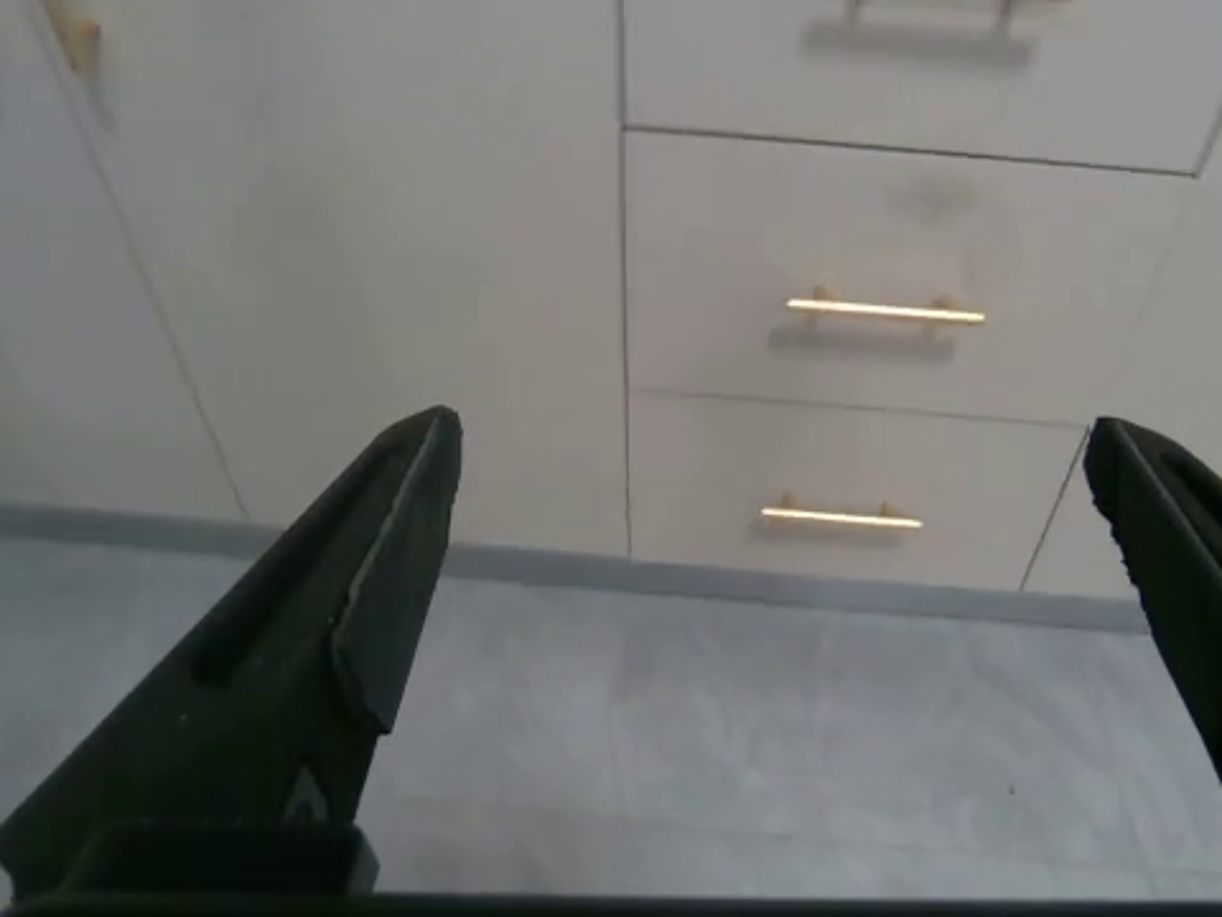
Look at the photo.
1. Compute the position of the handle relative to the camera in cm. Axis convention: x right, y up, z backward.
(5.4, -4.4, -70.8)
